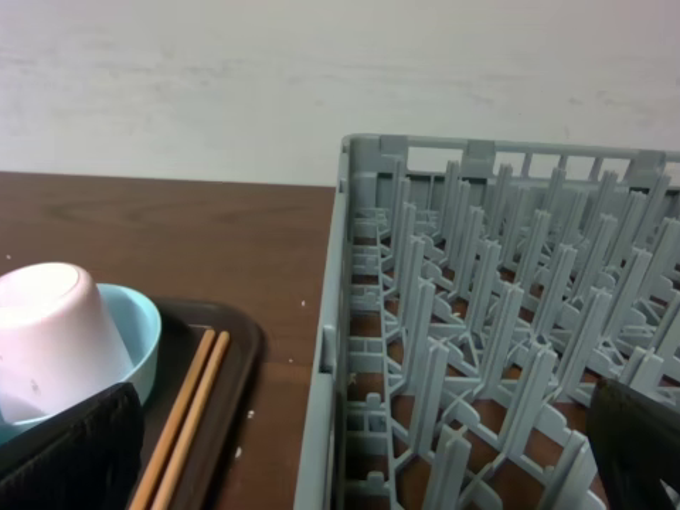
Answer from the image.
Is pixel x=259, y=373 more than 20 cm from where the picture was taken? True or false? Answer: true
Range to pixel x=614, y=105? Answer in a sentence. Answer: Looking through the camera, pixel x=614, y=105 is about 54.9 cm away.
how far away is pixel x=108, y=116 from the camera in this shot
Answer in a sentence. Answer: From the lens, pixel x=108, y=116 is about 58.2 cm away.
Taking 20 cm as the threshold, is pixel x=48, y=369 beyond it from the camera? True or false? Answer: true
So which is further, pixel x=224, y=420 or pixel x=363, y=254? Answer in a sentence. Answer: Of pixel x=224, y=420 and pixel x=363, y=254, the more distant from the viewpoint is pixel x=363, y=254.
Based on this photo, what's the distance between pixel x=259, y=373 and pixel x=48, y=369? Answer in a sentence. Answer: A straight line from pixel x=259, y=373 to pixel x=48, y=369 would be 13.0 cm long.
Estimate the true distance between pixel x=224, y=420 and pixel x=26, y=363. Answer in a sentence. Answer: A straight line from pixel x=224, y=420 to pixel x=26, y=363 would be 11.3 cm long.
